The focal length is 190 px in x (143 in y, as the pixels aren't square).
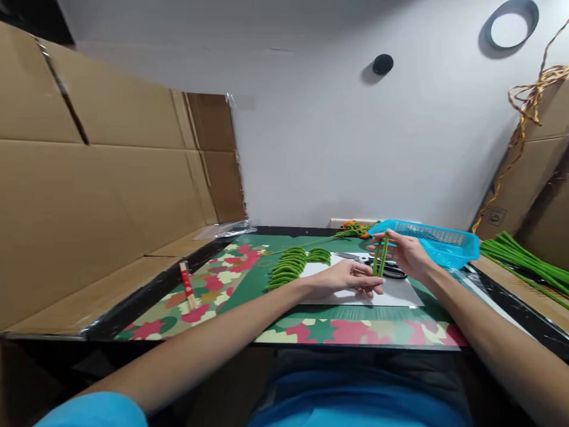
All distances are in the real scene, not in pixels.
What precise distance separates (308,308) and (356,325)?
87 millimetres

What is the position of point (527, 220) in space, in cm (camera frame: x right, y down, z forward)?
(65.3, 2.7, 36.5)

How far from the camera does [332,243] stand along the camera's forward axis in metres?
0.589

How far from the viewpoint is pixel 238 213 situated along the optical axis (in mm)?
797

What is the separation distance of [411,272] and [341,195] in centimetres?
42.2

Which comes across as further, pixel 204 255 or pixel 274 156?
pixel 274 156

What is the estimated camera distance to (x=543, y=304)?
0.821 feet

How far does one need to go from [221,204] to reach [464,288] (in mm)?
767

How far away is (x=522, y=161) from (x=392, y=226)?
0.442 metres

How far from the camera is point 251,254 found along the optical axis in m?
0.563

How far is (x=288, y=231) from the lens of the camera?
71.3 centimetres

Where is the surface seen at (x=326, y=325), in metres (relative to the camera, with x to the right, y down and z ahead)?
(0.068, 0.240, 0.302)

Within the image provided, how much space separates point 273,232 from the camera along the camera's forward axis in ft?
2.356

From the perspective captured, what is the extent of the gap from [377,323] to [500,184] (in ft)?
2.154

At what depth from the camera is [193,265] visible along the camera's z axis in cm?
53.8

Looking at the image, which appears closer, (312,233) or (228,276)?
(228,276)

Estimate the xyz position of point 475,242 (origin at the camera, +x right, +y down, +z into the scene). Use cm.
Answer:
(51.4, 10.8, 40.3)

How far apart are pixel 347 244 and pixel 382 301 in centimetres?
26.2

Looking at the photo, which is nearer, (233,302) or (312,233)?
(233,302)

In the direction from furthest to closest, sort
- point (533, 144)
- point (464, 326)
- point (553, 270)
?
point (533, 144)
point (553, 270)
point (464, 326)

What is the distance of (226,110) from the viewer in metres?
0.623

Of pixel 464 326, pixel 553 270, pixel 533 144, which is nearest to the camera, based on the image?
pixel 464 326

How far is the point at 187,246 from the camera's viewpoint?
63.9 cm
